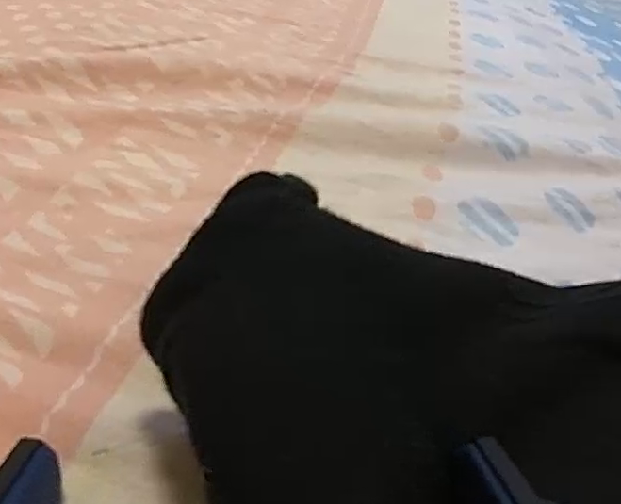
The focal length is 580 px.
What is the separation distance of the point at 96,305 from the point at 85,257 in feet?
0.068

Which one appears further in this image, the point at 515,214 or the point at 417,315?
the point at 515,214

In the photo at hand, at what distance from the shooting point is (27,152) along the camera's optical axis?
19.8cm

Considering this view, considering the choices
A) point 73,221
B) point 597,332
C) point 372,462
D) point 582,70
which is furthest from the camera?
point 582,70

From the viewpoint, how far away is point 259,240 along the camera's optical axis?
0.117 meters

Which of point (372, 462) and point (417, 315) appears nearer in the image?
point (372, 462)

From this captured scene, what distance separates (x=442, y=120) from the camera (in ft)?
1.002

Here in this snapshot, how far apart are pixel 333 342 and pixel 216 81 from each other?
8.07 inches

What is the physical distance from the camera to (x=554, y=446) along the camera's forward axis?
12.5cm

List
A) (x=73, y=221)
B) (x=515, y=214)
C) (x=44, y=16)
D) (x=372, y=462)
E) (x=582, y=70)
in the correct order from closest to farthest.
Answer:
(x=372, y=462) < (x=73, y=221) < (x=515, y=214) < (x=44, y=16) < (x=582, y=70)

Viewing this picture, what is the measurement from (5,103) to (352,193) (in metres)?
0.153

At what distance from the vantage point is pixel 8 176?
184mm

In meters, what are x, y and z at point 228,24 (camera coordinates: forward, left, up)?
(0.343, 0.049, 0.145)

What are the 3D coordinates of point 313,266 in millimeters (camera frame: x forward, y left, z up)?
(116, -1, -3)

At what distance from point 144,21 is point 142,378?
25.8 centimetres

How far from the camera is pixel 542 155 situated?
305 millimetres

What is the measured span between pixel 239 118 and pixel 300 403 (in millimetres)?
183

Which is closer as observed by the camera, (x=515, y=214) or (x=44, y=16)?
(x=515, y=214)

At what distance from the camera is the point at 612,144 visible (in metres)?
0.353

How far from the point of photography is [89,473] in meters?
0.113

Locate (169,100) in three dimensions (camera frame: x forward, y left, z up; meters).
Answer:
(0.250, 0.063, 0.070)

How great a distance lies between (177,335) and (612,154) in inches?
13.23

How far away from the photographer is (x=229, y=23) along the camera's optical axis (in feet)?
1.138
